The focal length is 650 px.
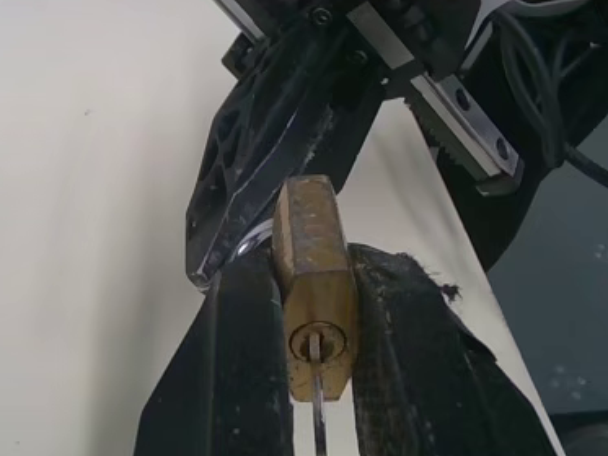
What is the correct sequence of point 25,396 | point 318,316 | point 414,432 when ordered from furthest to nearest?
point 25,396
point 318,316
point 414,432

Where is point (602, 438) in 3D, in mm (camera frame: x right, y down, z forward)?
(178, 127, 400)

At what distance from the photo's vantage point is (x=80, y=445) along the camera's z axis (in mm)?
201

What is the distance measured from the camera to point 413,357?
7.2 cm

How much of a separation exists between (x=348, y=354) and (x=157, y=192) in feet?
0.73

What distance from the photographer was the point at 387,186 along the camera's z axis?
1.154ft

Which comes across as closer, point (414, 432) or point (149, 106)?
point (414, 432)

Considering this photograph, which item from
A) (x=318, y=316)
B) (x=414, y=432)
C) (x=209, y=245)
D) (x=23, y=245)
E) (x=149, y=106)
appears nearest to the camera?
(x=414, y=432)

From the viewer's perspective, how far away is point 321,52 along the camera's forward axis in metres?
0.14

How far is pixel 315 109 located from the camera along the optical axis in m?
0.14

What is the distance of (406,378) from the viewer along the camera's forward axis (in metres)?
0.07

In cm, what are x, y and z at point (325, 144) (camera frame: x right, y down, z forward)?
(0.4, -1.8, 14.0)

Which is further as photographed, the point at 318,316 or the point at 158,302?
the point at 158,302

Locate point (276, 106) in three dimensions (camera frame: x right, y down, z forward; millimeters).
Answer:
(-6, -25, 134)

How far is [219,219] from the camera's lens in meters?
0.12

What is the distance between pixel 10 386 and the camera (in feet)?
0.69

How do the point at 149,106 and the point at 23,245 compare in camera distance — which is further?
the point at 149,106

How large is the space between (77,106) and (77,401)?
0.18 metres

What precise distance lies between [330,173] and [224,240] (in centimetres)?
3.1

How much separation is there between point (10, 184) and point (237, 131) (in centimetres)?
19.1

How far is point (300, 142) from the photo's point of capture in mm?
135

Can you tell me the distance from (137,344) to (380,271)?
16.5cm
